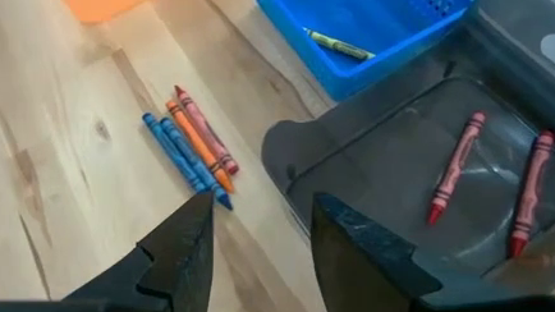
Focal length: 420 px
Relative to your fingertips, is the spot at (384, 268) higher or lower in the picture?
lower
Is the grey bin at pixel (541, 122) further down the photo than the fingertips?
no
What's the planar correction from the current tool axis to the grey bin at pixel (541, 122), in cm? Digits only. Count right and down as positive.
(20.1, 2.9)
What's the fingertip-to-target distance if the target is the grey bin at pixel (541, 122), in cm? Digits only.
26.8
